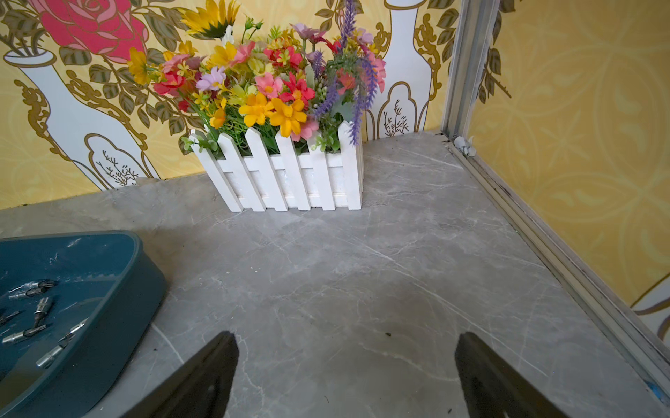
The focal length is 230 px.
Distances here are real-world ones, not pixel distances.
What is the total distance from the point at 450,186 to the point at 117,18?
0.529m

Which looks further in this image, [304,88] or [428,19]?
[428,19]

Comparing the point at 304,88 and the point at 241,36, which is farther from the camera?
the point at 241,36

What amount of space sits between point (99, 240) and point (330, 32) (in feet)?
1.332

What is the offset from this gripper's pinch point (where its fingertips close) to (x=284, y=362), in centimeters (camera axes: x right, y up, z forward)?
(-5.3, -7.9, 11.9)

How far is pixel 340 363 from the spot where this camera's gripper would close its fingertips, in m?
0.137

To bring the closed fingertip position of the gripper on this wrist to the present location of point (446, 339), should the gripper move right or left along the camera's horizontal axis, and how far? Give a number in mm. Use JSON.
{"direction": "right", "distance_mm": 92}

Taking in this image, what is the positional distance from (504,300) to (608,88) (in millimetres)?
223

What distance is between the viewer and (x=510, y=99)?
1.165 ft

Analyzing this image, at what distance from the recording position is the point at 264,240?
0.319 meters

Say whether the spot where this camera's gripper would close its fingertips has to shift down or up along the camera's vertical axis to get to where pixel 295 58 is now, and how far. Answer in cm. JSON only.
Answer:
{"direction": "up", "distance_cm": 19.5}

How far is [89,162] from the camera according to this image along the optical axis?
45.0 centimetres

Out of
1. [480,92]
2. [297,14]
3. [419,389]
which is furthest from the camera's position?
[480,92]

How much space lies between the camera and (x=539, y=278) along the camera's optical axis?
24.0cm

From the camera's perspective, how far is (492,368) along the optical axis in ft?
0.247

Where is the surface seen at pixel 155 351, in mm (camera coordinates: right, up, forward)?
(-183, -130, 231)

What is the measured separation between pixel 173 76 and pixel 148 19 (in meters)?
0.187

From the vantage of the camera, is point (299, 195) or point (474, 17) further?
point (474, 17)

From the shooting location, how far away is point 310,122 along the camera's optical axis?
244mm

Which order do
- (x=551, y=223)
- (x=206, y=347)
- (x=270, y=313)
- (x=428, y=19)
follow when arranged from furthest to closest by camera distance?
1. (x=428, y=19)
2. (x=551, y=223)
3. (x=270, y=313)
4. (x=206, y=347)

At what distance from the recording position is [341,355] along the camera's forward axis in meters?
0.213

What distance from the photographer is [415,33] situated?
0.389 metres

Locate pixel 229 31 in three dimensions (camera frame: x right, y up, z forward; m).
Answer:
(-0.138, 0.202, 0.285)

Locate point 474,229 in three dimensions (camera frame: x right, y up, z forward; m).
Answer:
(0.162, -0.023, 0.291)

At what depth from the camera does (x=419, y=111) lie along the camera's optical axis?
47.0cm

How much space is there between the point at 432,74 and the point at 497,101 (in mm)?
120

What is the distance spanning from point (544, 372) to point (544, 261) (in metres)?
0.110
